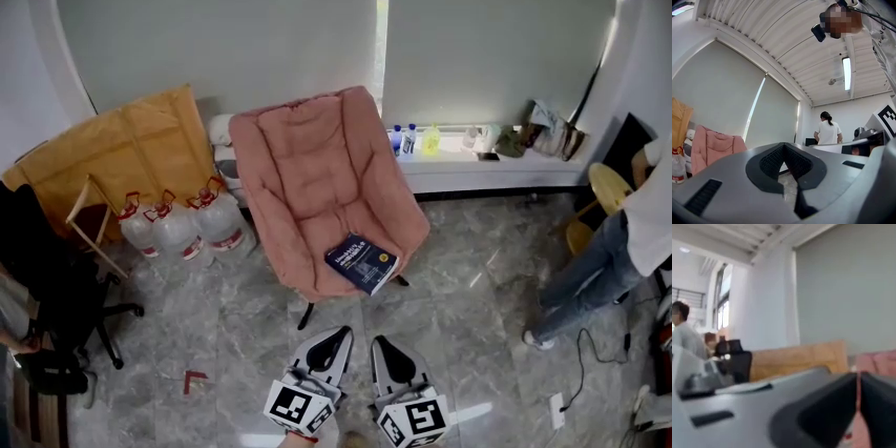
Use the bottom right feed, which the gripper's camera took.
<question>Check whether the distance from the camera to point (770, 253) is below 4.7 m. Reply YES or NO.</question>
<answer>YES</answer>
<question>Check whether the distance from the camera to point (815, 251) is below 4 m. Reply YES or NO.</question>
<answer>YES</answer>
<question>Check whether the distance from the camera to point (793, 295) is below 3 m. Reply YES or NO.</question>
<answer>YES</answer>
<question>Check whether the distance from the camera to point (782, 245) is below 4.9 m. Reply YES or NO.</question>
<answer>YES</answer>
